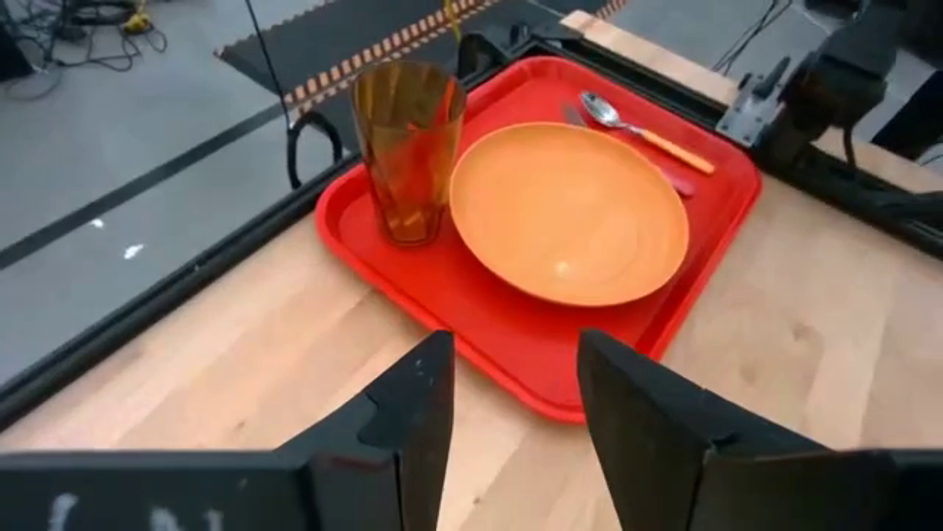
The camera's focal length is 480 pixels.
> Can u tell how long the cup is
approximately 16.1 cm
> How much distance separates the camera from the cup?
approximately 40.1 cm
> Would you mind estimating how wide the cup is?
approximately 7.3 cm
> Of the plate and the spoon, which one is farther from the camera?
the spoon
> The tray is how far from the camera?
approximately 43.4 cm
